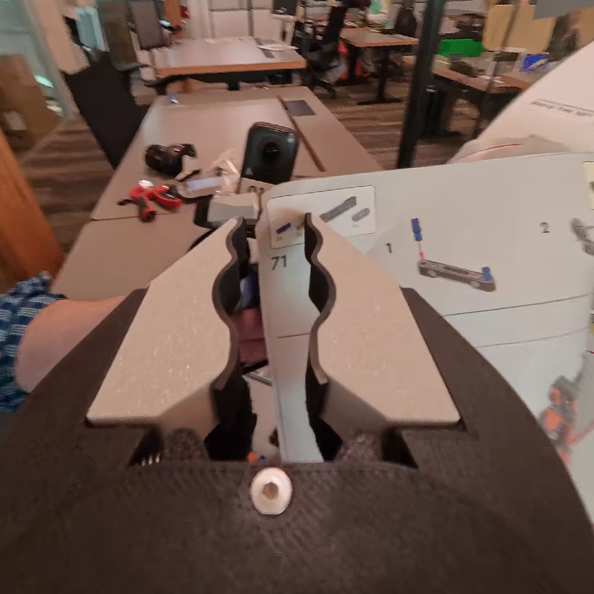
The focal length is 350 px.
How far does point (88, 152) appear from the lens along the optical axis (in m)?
2.929

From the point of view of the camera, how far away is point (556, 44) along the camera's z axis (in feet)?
6.023

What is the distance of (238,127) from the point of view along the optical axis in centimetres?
121.0

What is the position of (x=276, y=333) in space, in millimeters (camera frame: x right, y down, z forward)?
(-10, 15, 161)

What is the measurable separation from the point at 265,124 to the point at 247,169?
0.040 metres

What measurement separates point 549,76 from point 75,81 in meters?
1.102

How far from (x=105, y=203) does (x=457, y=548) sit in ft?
3.076

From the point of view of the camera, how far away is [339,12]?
352.8 centimetres

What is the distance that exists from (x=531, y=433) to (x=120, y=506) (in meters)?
0.068

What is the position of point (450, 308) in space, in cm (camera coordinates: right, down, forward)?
(7.2, 0.3, 17.1)

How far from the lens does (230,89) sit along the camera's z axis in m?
1.675

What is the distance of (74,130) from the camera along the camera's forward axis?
11.303 feet

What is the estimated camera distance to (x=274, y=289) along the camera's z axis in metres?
0.157

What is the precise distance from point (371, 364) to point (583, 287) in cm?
17.4

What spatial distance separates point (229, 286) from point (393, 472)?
0.208 ft

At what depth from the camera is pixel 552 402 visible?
19.6 centimetres

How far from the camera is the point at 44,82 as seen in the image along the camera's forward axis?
3.408 metres

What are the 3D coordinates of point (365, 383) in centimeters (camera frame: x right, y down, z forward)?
(1.3, 1.6, 7.3)
